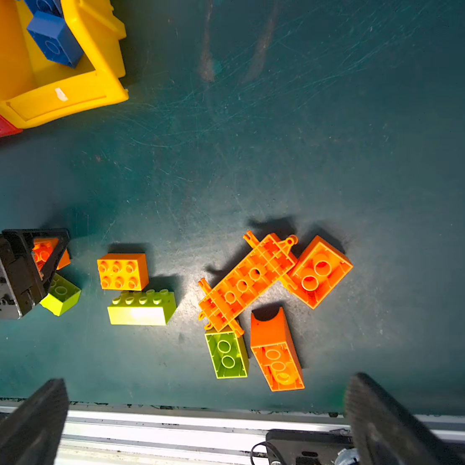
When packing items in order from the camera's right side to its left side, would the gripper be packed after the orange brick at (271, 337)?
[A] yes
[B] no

[A] yes

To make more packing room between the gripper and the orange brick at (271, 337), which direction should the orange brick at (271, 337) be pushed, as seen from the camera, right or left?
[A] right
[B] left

[A] right

